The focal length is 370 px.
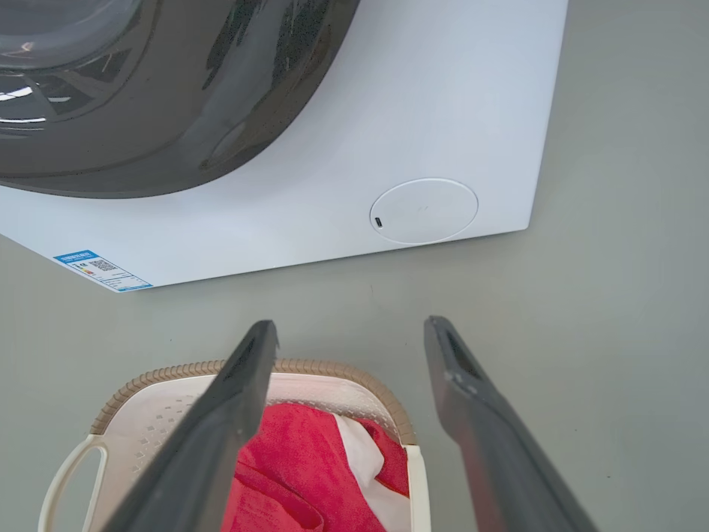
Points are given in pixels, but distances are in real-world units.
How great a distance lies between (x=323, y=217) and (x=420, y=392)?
20.0 cm

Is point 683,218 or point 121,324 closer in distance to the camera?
point 683,218

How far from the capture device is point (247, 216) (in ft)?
1.19

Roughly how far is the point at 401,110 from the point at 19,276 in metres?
0.79

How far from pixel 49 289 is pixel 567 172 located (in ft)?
2.79

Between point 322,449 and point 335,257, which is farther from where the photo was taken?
point 335,257

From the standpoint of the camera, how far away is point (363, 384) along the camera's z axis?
28.7cm

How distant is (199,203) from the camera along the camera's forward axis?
343 mm

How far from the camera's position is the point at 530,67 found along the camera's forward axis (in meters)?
0.22

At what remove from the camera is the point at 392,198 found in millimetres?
333

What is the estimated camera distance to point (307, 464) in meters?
0.31

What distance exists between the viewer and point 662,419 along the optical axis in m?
0.30

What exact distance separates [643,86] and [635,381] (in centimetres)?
38.7

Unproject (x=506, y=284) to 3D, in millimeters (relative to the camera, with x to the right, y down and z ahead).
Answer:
(164, 21, 401)

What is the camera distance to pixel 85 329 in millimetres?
572

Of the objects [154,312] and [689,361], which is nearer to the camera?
[689,361]

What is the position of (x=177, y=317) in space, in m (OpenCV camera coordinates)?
(-0.254, 0.074, 0.518)
